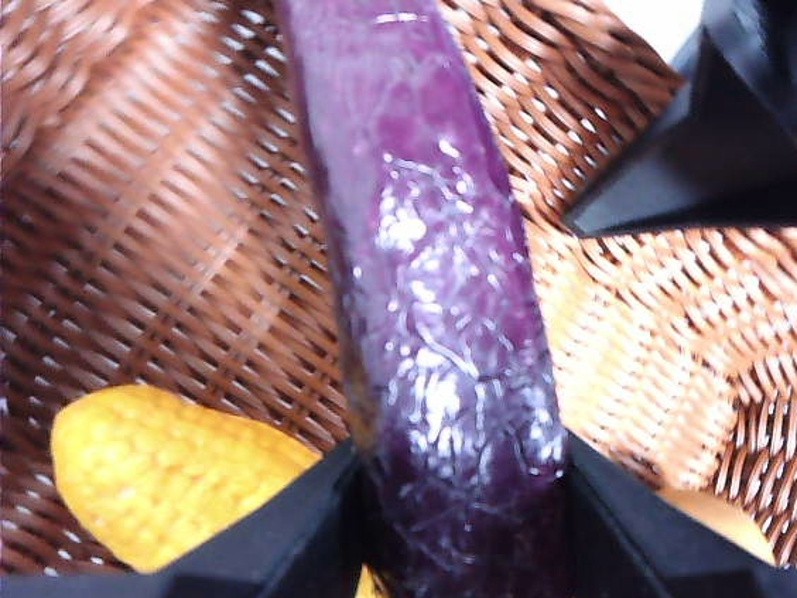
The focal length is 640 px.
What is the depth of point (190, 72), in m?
0.201
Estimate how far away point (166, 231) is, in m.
0.190
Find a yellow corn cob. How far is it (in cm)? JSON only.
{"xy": [156, 474], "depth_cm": 15.7}
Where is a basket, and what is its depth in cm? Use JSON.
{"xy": [170, 191], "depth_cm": 19.3}
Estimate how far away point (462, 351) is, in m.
0.088
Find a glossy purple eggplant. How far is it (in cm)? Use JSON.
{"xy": [437, 331], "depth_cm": 8.8}
